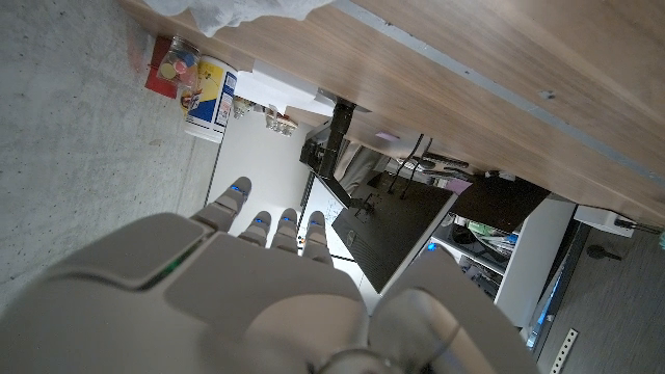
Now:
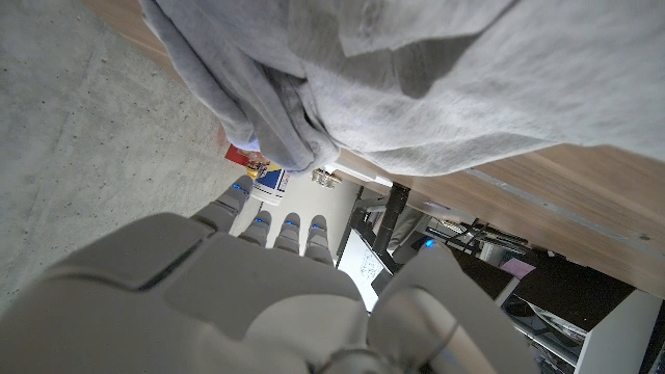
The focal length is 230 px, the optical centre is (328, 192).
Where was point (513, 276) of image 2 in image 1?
[453, 193]
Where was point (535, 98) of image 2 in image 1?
out of view
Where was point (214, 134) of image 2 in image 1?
[122, 54]
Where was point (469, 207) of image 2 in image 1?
[409, 115]
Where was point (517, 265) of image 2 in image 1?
[457, 183]
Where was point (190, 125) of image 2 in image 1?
[75, 28]
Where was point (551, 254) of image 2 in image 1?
[487, 174]
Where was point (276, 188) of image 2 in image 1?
[214, 121]
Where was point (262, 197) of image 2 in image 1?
[197, 133]
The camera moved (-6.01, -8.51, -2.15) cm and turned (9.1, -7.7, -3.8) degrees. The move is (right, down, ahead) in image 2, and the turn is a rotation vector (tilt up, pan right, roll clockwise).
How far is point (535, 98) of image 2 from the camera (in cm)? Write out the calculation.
In image 1: out of view, so can't triangulate
Estimated depth: about 7.2 cm
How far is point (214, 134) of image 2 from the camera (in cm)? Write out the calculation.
In image 1: (122, 54)
Lens distortion: small, but non-square pixels can throw off triangulation
Estimated depth: about 69.1 cm
